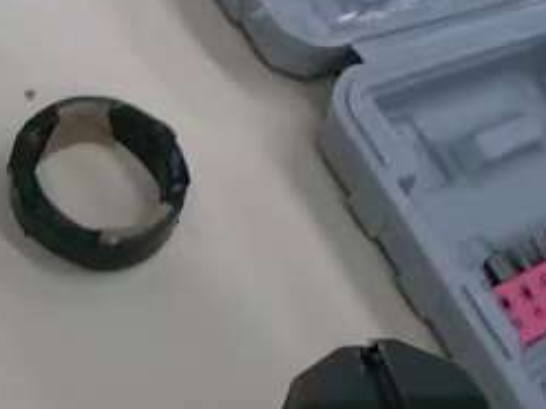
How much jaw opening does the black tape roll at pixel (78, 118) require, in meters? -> ~0.04 meters
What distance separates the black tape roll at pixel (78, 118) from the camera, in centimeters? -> ~22 centimeters
